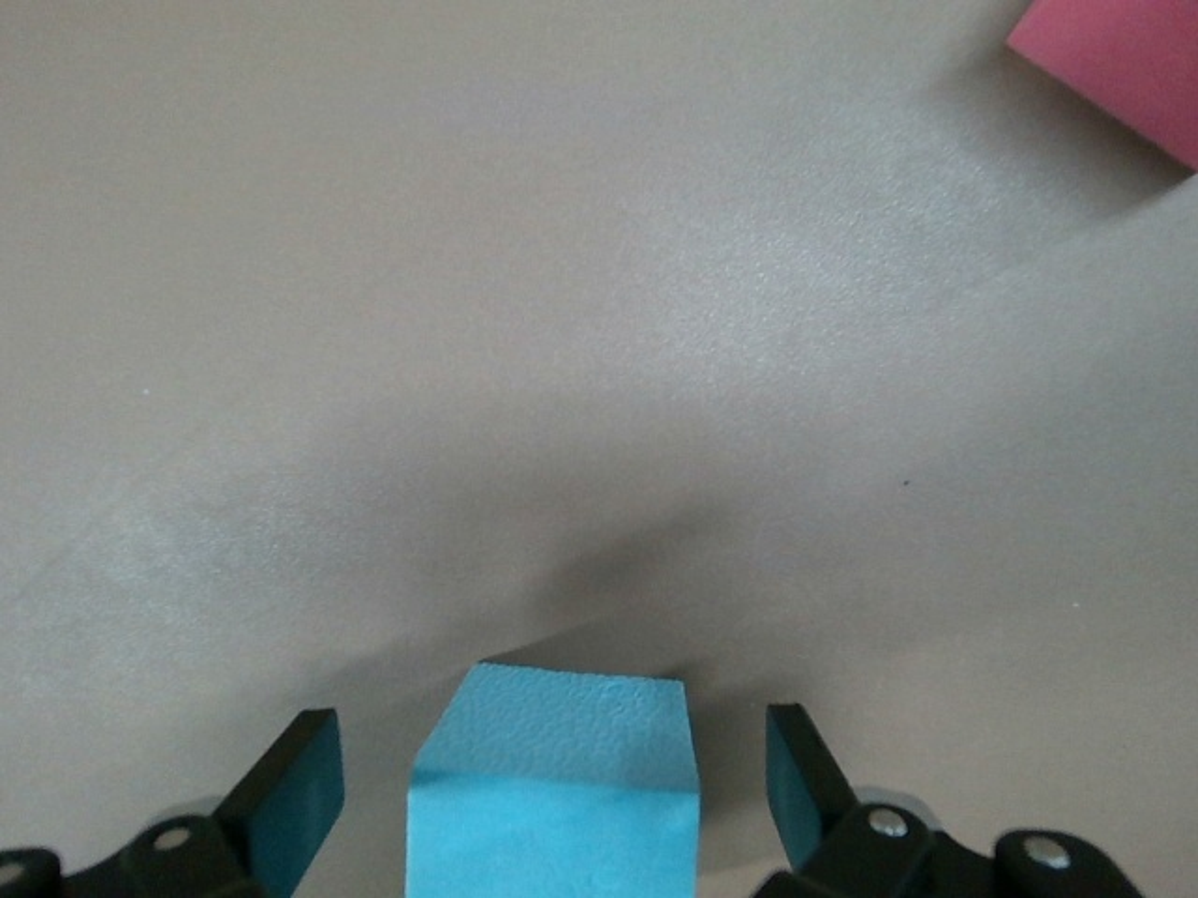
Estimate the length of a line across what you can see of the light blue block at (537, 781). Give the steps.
Physical size ≈ 5.5 cm
Opposite edges: (412, 781), (697, 781)
Size in pixels = 697 - 412 = 285 px
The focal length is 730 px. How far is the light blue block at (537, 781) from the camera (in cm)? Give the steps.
Distance = focal length × physical size / size in pixels = 730 × 5.5 / 285 = 14.1 cm
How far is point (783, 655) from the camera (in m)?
0.19
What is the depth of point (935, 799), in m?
0.20
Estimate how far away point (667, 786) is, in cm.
13.8
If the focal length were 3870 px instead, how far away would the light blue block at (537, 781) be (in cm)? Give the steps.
Distance = focal length × physical size / size in pixels = 3870 × 5.5 / 285 = 74.7 cm
